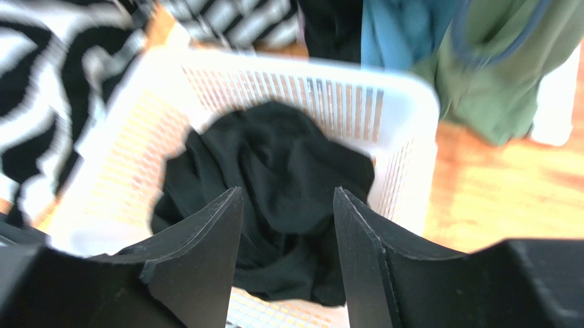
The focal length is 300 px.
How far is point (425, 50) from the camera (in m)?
0.330
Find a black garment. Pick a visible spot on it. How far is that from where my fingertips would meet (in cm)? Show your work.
Where the fingertips would meet: pixel (286, 196), depth ≈ 14.9 cm
Black garment: pixel (262, 151), depth ≈ 32.9 cm
Forward = object depth − fingertip depth = 32.9 − 14.9 = 18.0 cm
Right of the fingertips ≈ -2.8 cm
Down from the fingertips ≈ -2.9 cm
Straight-line distance = √(forward² + right² + down²) = √(18.0² + (-2.8)² + (-2.9)²) = 18.4 cm
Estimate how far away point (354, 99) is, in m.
0.300
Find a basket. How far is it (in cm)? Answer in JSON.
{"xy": [372, 108], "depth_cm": 29.9}
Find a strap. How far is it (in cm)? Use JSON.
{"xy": [475, 62], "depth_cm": 22.0}
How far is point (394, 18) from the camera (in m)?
0.317
